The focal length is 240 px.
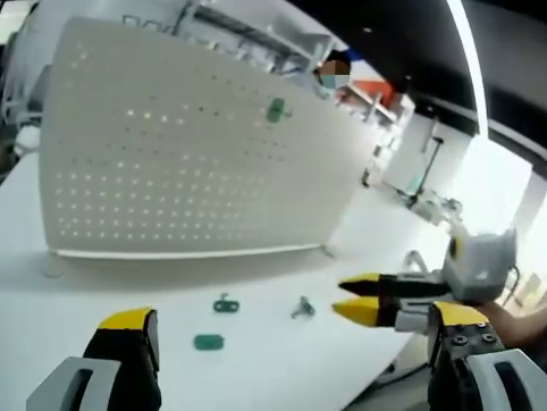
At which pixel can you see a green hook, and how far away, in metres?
(278, 111), 0.401 metres

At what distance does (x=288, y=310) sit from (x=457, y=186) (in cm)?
520.4

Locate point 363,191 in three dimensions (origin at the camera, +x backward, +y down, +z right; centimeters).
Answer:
(-173.9, -10.5, 68.2)

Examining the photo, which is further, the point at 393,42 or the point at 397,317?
the point at 393,42

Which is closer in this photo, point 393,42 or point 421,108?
point 393,42

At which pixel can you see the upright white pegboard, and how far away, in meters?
(151, 169), 0.335 meters

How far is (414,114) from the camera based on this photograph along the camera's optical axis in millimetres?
4598

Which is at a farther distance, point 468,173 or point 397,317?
point 468,173

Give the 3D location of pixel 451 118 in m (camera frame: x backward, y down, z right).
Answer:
(-4.154, -1.970, 4.034)

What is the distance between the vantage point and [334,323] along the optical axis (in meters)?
0.427

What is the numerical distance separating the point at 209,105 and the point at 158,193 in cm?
16.2

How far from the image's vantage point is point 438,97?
11.545 ft

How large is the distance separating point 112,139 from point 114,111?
0.129ft

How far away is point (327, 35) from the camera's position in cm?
238.0

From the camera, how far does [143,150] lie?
12.31 inches

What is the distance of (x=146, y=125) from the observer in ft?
0.974

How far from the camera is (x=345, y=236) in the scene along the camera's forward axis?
0.845 meters

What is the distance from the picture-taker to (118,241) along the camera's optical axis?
358mm

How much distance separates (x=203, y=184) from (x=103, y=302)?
26.1 centimetres
